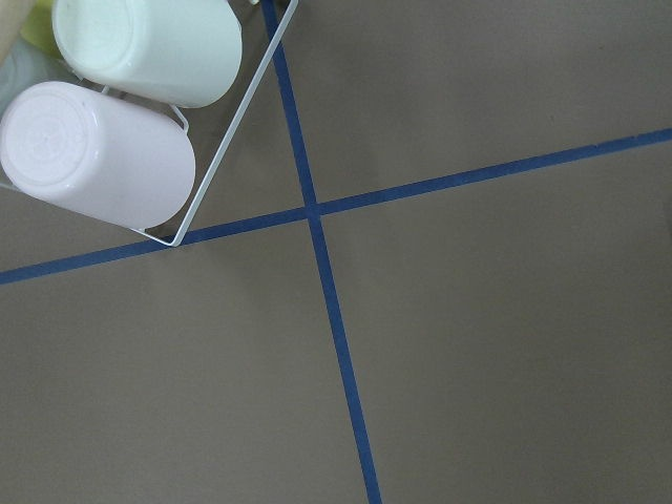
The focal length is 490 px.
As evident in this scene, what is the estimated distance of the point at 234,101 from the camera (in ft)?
1.29

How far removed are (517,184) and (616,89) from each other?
113 millimetres

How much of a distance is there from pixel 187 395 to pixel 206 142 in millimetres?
201

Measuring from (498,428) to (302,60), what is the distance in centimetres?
33.2

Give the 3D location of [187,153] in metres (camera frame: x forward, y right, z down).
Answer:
(0.297, -0.091, -0.062)

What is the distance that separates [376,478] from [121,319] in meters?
0.24

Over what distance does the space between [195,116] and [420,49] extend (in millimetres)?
189

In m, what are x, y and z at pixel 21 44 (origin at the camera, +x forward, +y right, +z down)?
(0.245, -0.159, -0.106)

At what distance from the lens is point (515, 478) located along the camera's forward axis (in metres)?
0.38

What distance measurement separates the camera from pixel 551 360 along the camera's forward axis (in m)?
0.39

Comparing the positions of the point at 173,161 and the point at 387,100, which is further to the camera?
the point at 387,100

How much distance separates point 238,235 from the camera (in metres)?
0.39

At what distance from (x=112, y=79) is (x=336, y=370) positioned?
9.99 inches

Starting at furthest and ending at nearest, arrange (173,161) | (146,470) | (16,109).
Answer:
(146,470)
(173,161)
(16,109)

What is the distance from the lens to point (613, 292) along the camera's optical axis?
1.273ft

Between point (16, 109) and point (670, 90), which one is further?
point (670, 90)

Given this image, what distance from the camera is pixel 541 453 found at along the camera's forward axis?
0.38 meters

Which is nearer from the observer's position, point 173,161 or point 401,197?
point 173,161

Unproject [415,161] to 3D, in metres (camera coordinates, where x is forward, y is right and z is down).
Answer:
(0.392, 0.063, -0.075)

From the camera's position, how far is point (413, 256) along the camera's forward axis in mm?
389

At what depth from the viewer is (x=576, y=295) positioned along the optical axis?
38.8 centimetres

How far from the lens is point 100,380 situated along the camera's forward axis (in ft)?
1.26

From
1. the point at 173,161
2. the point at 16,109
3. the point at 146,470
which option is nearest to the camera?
the point at 16,109
